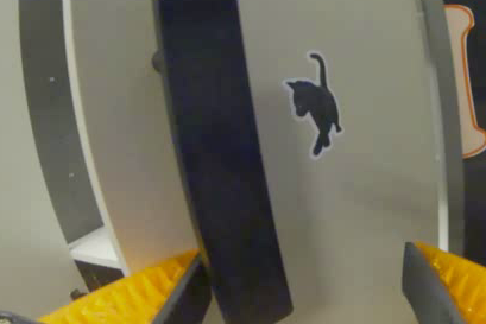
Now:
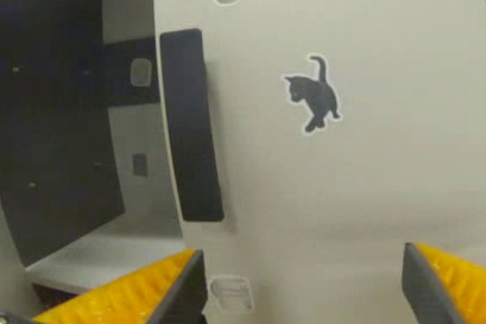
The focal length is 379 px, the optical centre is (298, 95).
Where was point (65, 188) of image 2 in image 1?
hidden
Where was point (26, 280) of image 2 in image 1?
[68, 257]
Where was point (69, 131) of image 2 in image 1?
hidden
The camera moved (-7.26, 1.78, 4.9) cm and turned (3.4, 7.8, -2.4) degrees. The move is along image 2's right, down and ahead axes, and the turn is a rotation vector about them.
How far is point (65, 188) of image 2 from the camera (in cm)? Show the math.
Match in image 1: hidden, so can't triangulate
Estimated depth ≈ 43.8 cm
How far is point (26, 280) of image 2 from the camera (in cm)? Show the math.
Match in image 1: (68, 257)
Lens distortion: too large to triangulate
Estimated depth ≈ 30.0 cm
